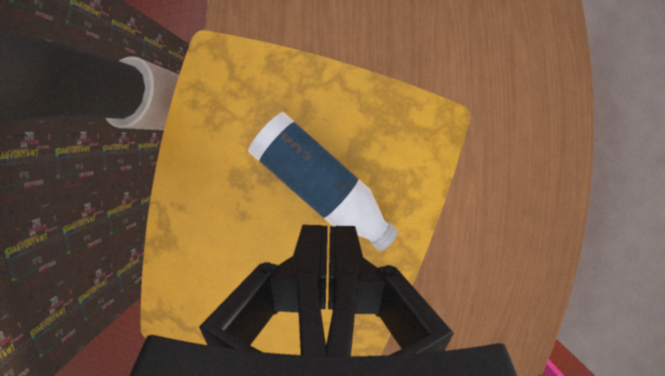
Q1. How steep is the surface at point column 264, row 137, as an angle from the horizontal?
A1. roughly 4°

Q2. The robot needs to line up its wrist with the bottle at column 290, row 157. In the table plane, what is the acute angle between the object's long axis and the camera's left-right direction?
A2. roughly 42°

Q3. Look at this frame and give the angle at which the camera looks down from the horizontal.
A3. roughly 82°

